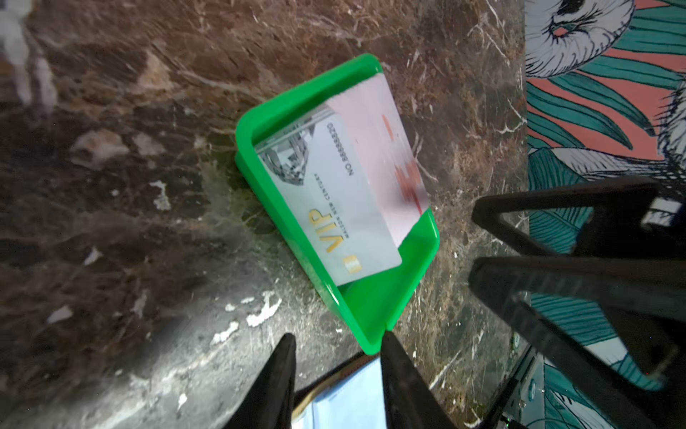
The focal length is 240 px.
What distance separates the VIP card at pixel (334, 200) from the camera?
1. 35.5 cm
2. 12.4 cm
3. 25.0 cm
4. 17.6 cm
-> 2
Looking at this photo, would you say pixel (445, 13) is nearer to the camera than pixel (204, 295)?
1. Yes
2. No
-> 2
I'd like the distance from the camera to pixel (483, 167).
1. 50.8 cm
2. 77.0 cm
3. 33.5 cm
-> 3
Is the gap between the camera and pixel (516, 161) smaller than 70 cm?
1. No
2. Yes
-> 2
